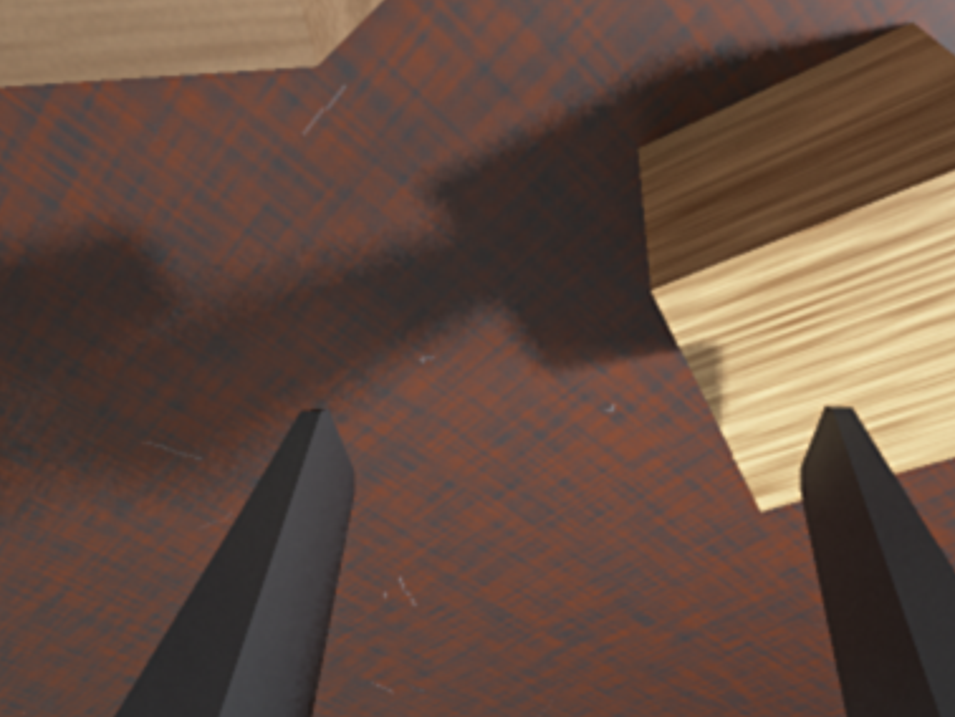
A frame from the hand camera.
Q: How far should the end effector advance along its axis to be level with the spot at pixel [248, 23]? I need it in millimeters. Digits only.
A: 24
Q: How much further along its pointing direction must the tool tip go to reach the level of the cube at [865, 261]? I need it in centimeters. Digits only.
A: 1.6
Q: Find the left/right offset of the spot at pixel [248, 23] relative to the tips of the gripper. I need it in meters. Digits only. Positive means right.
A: -0.035
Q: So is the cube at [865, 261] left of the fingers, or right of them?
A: right
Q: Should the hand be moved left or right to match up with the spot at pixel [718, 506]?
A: right
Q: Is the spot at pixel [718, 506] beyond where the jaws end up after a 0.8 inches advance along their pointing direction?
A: yep
